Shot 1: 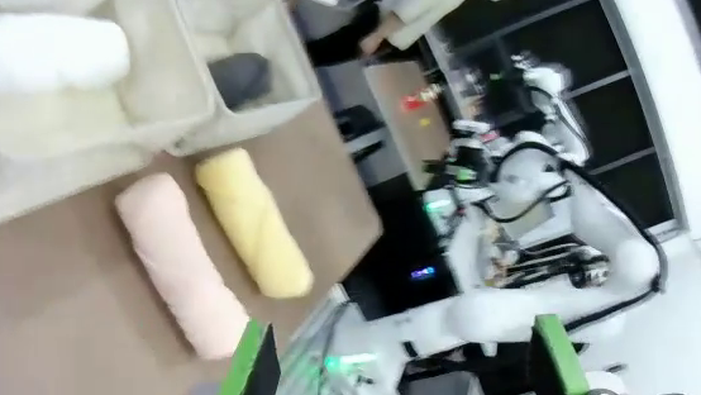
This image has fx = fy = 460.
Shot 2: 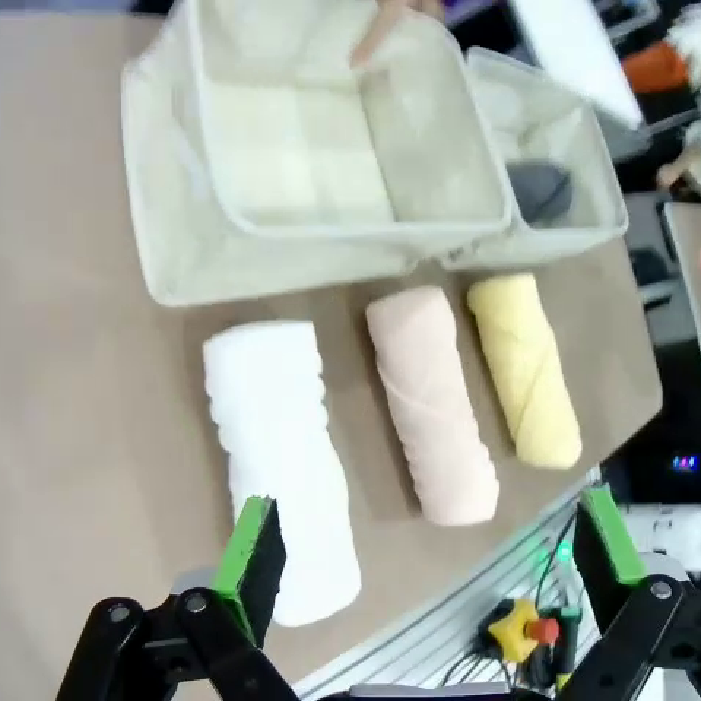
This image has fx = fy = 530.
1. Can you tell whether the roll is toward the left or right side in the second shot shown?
right
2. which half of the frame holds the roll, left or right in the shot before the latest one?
left
